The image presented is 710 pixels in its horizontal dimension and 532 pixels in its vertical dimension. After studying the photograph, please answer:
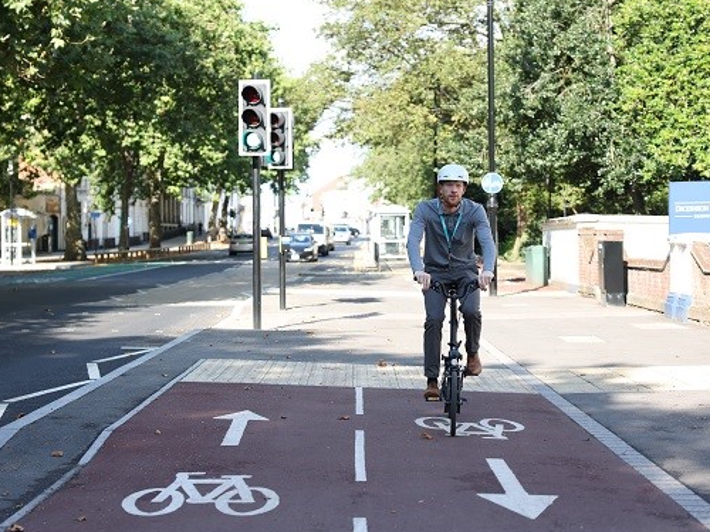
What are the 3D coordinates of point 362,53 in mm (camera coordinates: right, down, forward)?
(275, -7497, 46513)

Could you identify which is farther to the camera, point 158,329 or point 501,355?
point 158,329

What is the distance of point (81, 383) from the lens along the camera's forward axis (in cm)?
1307

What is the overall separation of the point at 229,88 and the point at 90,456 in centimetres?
3633

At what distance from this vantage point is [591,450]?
916 cm

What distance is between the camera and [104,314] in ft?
78.9

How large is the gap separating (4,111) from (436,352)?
2674 centimetres

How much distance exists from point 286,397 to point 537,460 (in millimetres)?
3594

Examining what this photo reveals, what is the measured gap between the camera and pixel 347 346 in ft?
57.2

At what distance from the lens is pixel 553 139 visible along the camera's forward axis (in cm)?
4132

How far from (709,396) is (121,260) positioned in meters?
53.5

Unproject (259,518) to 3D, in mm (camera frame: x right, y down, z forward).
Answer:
(-490, 1293, 6784)

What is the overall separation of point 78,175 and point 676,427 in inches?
1924

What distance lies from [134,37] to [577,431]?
27500mm

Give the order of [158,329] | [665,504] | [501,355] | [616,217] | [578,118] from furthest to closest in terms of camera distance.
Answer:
[578,118] → [616,217] → [158,329] → [501,355] → [665,504]

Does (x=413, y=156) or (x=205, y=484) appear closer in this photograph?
(x=205, y=484)

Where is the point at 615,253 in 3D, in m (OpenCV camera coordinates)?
(5.35, -0.26, 27.07)

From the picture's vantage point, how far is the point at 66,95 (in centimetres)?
3485

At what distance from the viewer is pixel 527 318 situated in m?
23.5

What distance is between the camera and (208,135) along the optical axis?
43.5 m

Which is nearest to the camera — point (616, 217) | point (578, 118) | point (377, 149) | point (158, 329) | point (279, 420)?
point (279, 420)

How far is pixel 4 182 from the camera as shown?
200 ft

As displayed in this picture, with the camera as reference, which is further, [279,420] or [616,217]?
[616,217]
